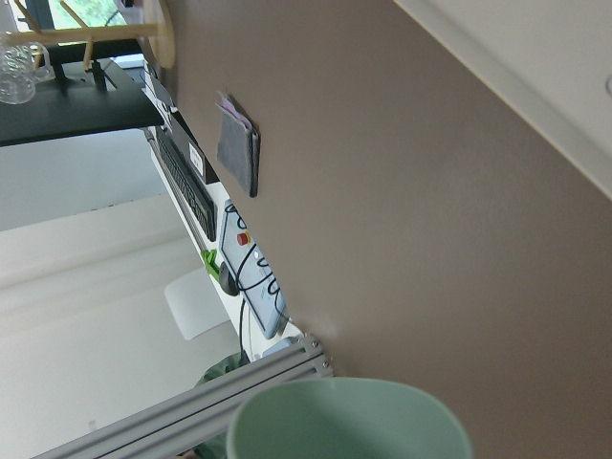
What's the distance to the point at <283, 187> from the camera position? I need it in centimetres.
I'd say 53.4 centimetres.

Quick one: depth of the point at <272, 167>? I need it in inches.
That's 21.6 inches.

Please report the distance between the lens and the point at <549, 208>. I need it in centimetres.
Roughly 21.8 centimetres from the viewpoint.

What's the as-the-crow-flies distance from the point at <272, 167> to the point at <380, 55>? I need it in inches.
Estimated: 10.2 inches.

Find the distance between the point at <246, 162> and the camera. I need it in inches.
Roughly 23.5 inches from the viewpoint.

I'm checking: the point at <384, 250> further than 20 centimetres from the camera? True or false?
True

